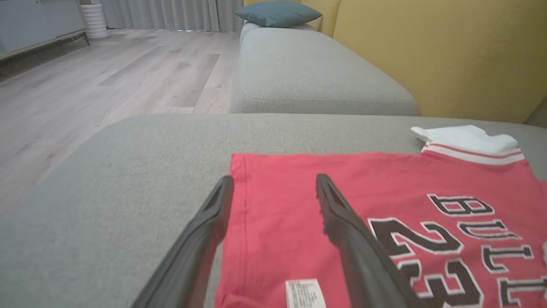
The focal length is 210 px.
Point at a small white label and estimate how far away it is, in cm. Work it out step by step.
Location: (304, 295)
Edge pixels: (286, 295), (322, 293)
Apparent size = √((322 - 286)² + (295 - 293)²) = 36 px
Physical size ≈ 2.7 cm
Depth = focal length · physical size / apparent size = 210 · 2.7 / 36 = 15.8 cm
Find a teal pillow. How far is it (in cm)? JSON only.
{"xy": [280, 14], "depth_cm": 139.1}
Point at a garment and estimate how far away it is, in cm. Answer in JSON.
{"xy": [449, 203], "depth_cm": 23.2}
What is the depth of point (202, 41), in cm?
258.1
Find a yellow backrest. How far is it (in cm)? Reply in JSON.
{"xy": [460, 48], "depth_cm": 52.4}
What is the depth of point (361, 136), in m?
0.34
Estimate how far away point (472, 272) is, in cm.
17.8
